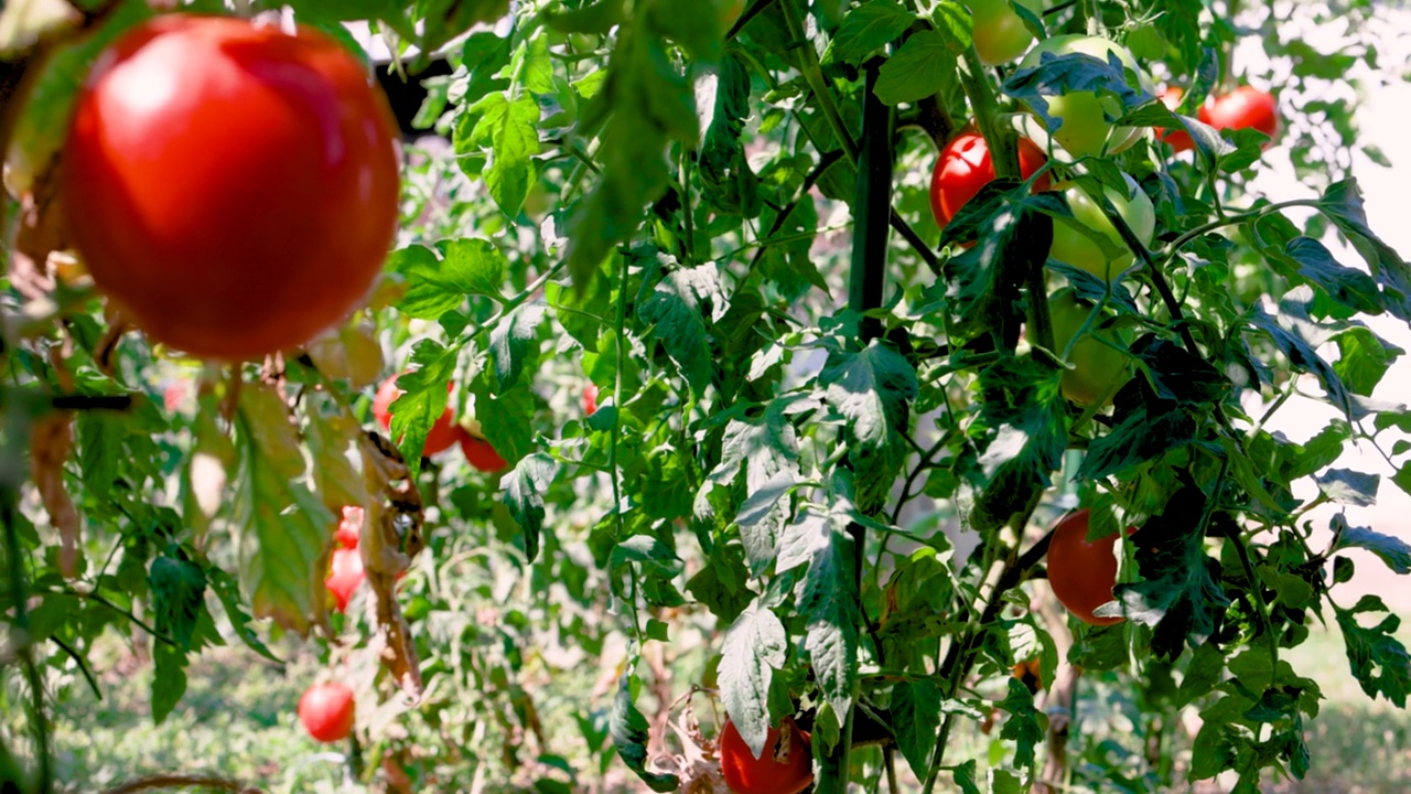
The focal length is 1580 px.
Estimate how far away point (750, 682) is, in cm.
67.0
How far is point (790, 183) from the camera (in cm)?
92.8
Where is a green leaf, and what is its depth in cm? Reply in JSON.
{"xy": [278, 514], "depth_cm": 45.3}
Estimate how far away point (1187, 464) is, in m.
0.678
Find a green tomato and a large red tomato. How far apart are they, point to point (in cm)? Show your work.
Green tomato: pixel (1088, 105), depth ≈ 73.7 cm
Large red tomato: pixel (232, 184), depth ≈ 39.2 cm
Offset across the image ≈ 30.8 cm
Depth offset = 73.7 - 39.2 = 34.5 cm
Total distance = √(offset across the image² + depth offset²) = √(30.8² + 34.5²) = 46.2 cm
